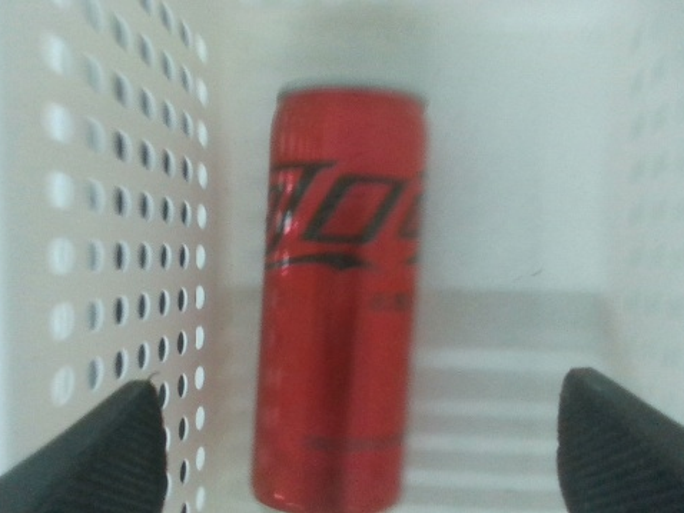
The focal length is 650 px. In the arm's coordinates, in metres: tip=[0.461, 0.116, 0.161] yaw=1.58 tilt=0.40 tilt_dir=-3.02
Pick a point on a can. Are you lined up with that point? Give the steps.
Can: at (342, 287)
Where the gripper would land: (371, 348)
Offset right in the picture ≈ -0.009 m
Offset up in the picture ≈ 0.021 m
Picture right, in the arm's axes = (cos(yaw), sin(yaw)) = (cos(1.58), sin(1.58)) = (-0.009, 1.000)
Picture up, in the arm's axes = (-sin(yaw), cos(yaw)) = (-1.000, -0.009)
Move = offset right × picture right + offset up × picture up = -0.009 × (-0.009, 1.000) + 0.021 × (-1.000, -0.009) = (-0.021, -0.009) m
New position = tip + move = (0.461, 0.116) + (-0.021, -0.009) = (0.440, 0.107) m
Length of the move = √((-0.021)² + (-0.009)²) = 0.023 m
Lined up (within 0.02 m)? 0.023 ≥ 0.02, so no
